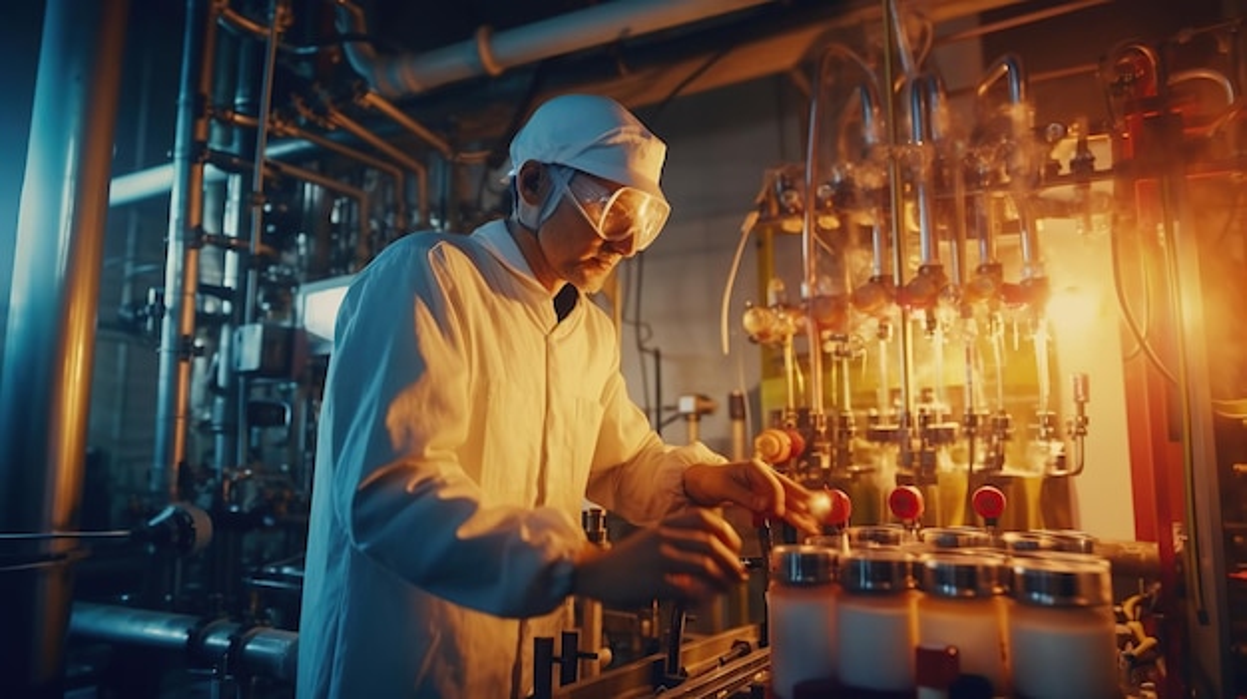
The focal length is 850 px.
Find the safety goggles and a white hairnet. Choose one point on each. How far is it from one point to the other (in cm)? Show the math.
Safety goggles: at (618, 212), depth ≈ 122.4 cm
White hairnet: at (592, 142), depth ≈ 118.1 cm
Difference in the image plane ≈ 9.7 cm
Depth difference = 122.4 - 118.1 = 4.3 cm
Straight-line distance = √(difference in the image plane² + depth difference²) = √(9.7² + 4.3²) = 10.6 cm
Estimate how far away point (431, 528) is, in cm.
90.0
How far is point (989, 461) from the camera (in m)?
1.59
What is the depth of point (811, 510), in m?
1.18
